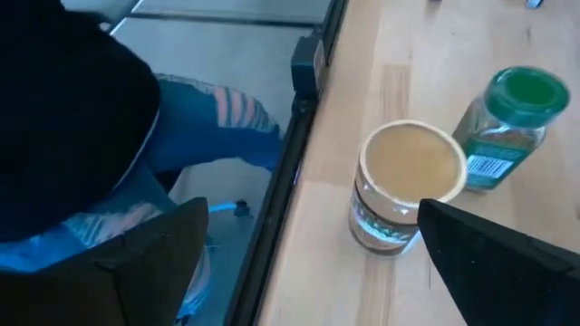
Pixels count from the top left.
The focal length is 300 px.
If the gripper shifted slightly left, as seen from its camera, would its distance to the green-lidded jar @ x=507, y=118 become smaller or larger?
larger

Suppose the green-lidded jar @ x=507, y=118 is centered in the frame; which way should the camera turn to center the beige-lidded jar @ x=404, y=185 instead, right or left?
left

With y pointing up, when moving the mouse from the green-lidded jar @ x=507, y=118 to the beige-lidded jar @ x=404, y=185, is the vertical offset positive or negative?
negative

